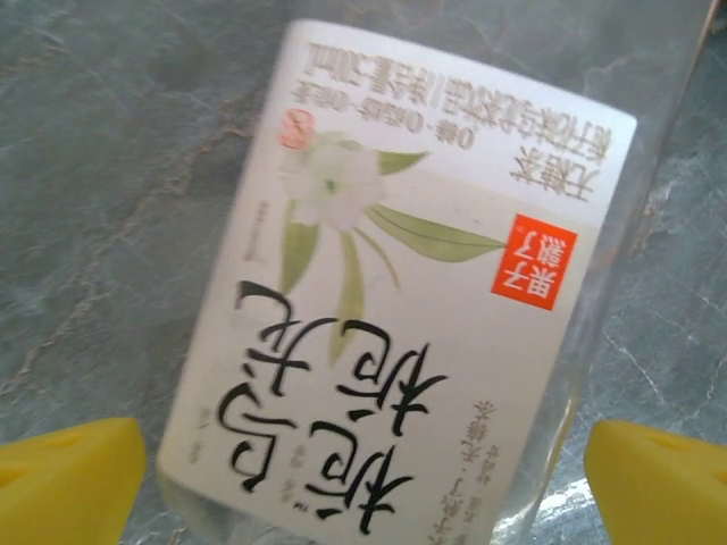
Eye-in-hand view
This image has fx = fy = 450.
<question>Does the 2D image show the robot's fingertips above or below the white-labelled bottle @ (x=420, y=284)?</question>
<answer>below</answer>
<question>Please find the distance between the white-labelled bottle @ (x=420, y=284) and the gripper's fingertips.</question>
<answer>42 mm</answer>
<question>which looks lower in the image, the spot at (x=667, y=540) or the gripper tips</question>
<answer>the spot at (x=667, y=540)</answer>
